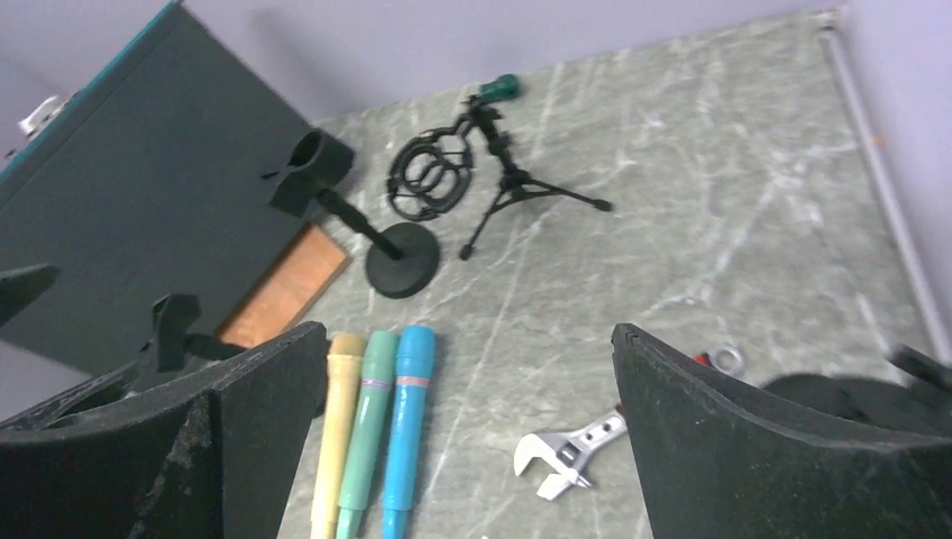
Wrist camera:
In the direction the gripper is pointing, how far off is the tripod at <481, 115>? Use centimetres. Answer in a sentence. Answer: The gripper's remaining advance to be level with the tripod at <481, 115> is 34.4 cm.
